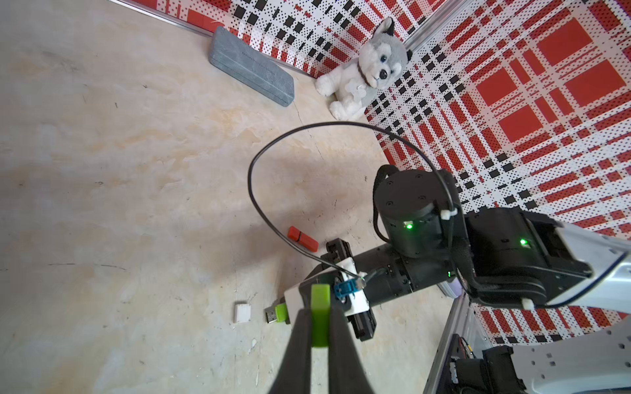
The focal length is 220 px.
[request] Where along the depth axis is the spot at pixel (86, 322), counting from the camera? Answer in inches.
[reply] ~7.0 in
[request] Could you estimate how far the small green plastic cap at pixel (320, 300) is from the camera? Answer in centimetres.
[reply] ~9.9 cm
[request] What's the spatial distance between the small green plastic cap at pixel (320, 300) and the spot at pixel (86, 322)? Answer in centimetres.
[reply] ~20.9 cm
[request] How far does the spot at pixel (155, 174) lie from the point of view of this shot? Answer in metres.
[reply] ~0.255 m
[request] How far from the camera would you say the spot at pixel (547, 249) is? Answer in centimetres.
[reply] ~20.9 cm
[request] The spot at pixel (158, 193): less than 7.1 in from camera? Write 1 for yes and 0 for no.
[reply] 0
